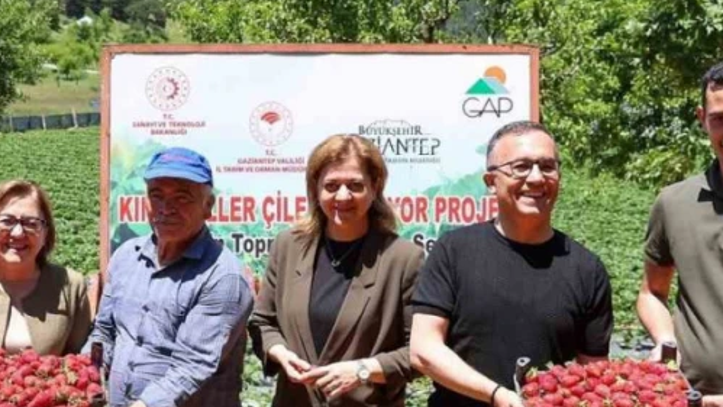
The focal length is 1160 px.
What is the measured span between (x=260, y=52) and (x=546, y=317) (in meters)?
2.49

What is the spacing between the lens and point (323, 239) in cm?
390

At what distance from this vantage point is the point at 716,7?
10524mm

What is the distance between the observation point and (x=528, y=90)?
213 inches

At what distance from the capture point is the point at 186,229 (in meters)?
3.65

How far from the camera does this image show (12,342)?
12.0 feet

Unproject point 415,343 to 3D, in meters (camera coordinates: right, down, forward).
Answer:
(0.16, 0.41, 3.39)

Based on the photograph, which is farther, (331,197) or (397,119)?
(397,119)

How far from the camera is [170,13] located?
2458cm

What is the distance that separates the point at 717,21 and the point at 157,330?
319 inches

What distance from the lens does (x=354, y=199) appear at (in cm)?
374

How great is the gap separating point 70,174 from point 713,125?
1325 inches

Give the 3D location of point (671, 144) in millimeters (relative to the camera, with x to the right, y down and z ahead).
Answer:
(3180, -600, 12212)

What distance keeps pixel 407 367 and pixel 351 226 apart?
19.8 inches

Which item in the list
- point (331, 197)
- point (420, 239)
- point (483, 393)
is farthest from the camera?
point (420, 239)

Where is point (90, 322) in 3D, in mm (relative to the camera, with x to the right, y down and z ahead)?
(-921, 403, 3858)

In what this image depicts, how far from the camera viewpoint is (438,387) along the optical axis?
3594mm

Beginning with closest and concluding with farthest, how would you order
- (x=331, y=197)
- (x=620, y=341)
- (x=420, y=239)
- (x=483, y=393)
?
(x=483, y=393)
(x=331, y=197)
(x=420, y=239)
(x=620, y=341)

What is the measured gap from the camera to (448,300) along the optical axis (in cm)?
340

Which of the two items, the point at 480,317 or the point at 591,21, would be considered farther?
the point at 591,21

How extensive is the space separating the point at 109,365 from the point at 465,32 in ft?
44.9

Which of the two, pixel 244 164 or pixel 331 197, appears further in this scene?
pixel 244 164

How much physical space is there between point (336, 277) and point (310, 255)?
12 centimetres
